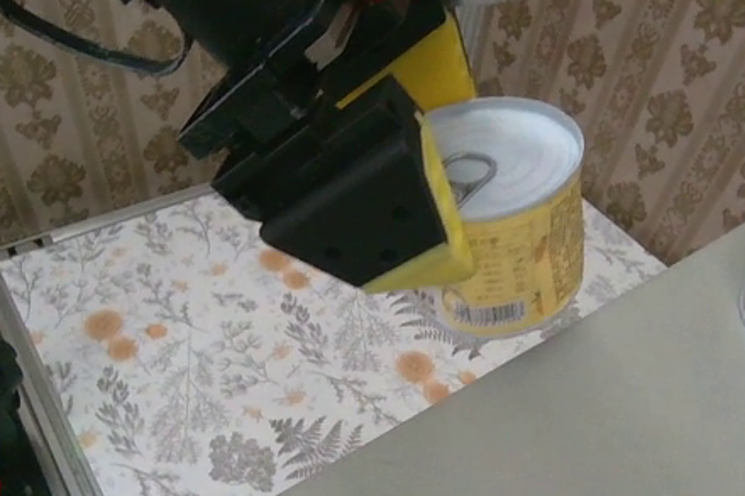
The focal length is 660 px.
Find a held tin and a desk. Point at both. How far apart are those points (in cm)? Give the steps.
Held tin: pixel (505, 225), depth ≈ 22.1 cm
Desk: pixel (566, 484), depth ≈ 24.3 cm
Gap across the image ≈ 9.6 cm
Depth gap = 24.3 − 22.1 = 2.2 cm
Total distance = √(gap across the image² + depth gap²) = √(9.6² + 2.2²) = 9.8 cm
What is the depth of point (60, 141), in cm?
76.6
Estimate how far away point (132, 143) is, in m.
0.824
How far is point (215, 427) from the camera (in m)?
0.630
